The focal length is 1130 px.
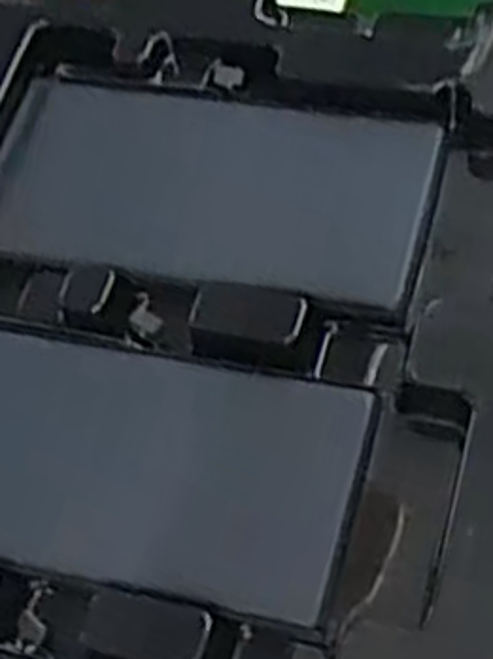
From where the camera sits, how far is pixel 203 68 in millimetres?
239

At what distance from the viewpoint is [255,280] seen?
0.211 m

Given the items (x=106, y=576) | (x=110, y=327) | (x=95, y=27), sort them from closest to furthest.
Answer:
(x=106, y=576) → (x=110, y=327) → (x=95, y=27)

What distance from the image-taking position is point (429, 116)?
223 mm

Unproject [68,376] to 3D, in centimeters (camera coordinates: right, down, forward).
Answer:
(-3.2, 0.9, 20.7)

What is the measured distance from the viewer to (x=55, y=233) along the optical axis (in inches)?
8.78

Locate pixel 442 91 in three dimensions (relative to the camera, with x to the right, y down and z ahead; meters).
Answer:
(0.038, -0.045, 0.219)

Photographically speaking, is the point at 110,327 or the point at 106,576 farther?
the point at 110,327

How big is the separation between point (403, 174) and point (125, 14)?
70 mm

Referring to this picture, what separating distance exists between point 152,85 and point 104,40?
0.016 meters

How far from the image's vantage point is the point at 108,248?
0.220m

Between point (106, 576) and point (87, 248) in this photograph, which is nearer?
point (106, 576)

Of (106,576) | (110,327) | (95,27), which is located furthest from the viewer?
(95,27)

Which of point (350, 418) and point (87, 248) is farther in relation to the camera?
point (87, 248)

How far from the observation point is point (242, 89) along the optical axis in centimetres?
23.6

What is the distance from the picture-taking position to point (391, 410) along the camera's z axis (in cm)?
19.5

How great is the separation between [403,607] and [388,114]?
0.323 feet

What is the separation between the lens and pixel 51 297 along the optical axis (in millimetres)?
216

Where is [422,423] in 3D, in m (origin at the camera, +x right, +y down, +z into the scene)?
(0.030, 0.016, 0.194)

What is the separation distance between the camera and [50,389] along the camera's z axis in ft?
0.678

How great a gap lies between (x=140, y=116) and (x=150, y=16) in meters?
0.022

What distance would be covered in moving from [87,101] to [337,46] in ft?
0.171

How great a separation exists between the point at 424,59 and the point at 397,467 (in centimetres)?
8.4
